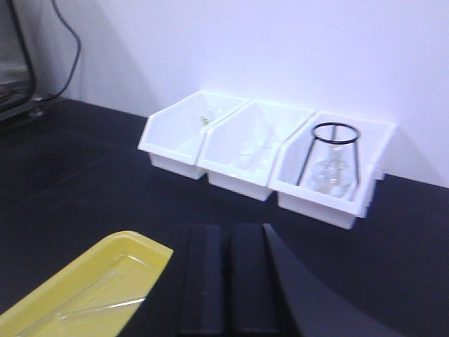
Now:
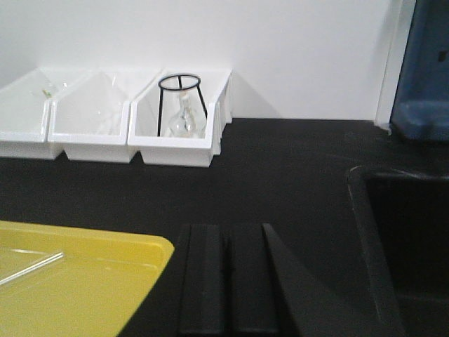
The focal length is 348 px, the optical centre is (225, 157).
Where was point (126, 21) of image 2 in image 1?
[291, 59]
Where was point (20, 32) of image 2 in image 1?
[193, 57]
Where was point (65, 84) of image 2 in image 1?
[220, 111]
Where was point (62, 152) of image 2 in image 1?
[205, 174]
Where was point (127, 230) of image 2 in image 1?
hidden
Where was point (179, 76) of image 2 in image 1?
[335, 124]
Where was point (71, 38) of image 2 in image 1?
[235, 69]
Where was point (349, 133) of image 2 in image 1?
out of view
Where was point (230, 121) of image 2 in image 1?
[381, 178]
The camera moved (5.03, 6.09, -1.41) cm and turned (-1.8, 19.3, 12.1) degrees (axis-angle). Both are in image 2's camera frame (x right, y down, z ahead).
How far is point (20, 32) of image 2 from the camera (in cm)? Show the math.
Match in image 1: (193, 57)
Lens distortion: small
Corrected for the turn = (193, 57) rotated by (1.8, -19.3, -12.1) degrees = (41, 57)
Disparity in y = 57 - 32 = 25 px
Pixels from centre = 57 - 157 = -100 px
Depth = (focal length * move down - pixels from centre * move ahead) / disparity = (348 * 6.09 - (-100) * (-1.41)) / 25 = (2119.32 - 141) / 25 = 1978.32 / 25 = 79.1 cm
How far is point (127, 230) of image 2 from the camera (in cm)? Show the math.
Match in image 1: hidden, so can't triangulate
Estimated depth ~ 51.2 cm
